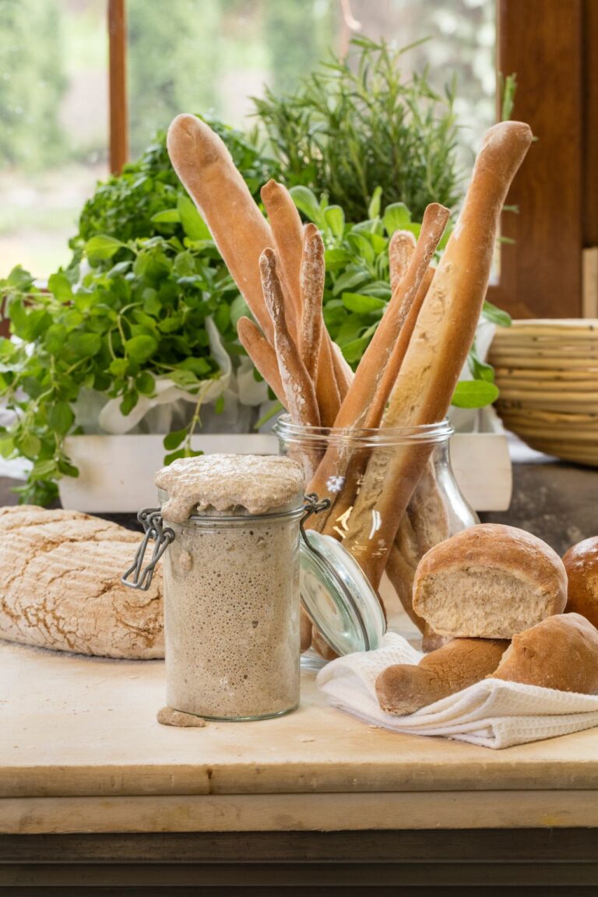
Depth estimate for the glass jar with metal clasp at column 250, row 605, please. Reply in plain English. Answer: It's 1.10 m away.
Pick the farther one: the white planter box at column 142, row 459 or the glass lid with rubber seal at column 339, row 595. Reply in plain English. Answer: The white planter box is deeper.
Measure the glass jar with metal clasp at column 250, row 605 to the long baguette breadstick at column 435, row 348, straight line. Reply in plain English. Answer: They're about 0.27 m apart.
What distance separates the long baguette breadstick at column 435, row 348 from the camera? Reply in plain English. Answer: It's 1.24 m away.
